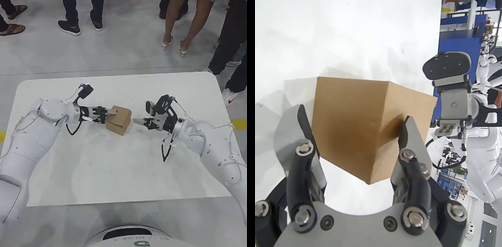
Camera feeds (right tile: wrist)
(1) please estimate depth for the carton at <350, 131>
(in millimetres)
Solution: 125
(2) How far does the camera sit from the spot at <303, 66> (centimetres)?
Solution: 12.9
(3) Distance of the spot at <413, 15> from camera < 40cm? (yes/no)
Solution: yes
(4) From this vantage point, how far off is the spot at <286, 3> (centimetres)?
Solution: 10.3
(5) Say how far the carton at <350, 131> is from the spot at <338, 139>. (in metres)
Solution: 0.017
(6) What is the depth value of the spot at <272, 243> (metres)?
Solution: 0.056
